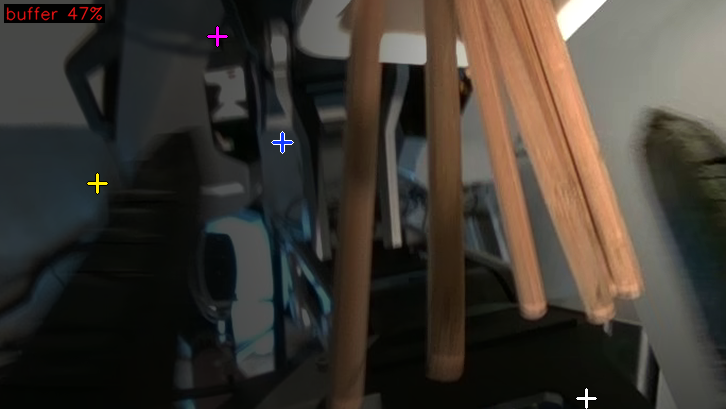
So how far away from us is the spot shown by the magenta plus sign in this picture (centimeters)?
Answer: 66.7 cm
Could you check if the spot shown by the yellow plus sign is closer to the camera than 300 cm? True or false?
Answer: True
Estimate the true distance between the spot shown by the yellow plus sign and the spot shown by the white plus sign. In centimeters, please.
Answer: 105.9 cm
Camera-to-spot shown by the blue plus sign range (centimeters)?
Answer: 84.2 cm
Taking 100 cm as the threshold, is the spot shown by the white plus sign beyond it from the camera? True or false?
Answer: False
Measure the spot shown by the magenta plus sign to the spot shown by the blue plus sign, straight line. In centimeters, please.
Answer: 20.0 cm
